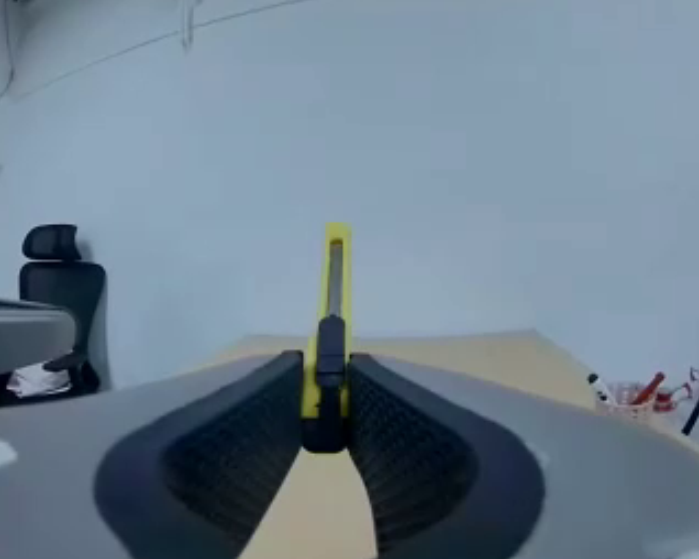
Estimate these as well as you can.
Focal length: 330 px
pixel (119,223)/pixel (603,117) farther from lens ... Pixel (119,223).
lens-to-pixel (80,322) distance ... 123.0cm.
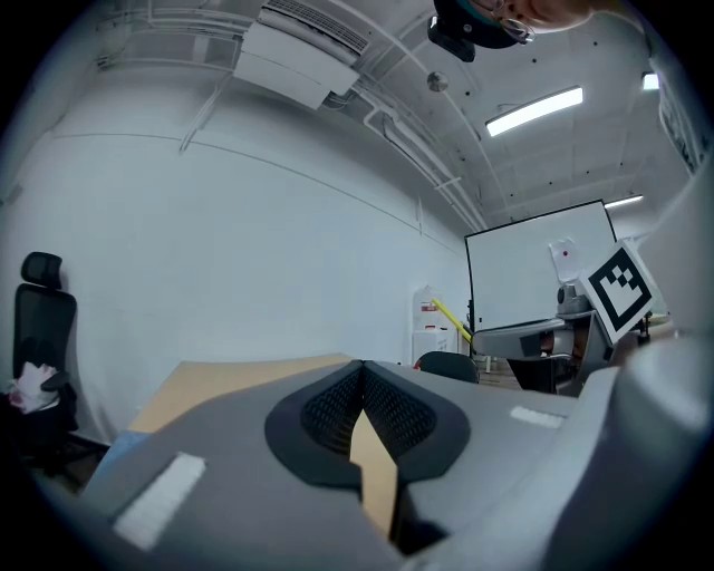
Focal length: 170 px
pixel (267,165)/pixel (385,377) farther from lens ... Pixel (267,165).
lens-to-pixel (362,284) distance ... 135.7cm.
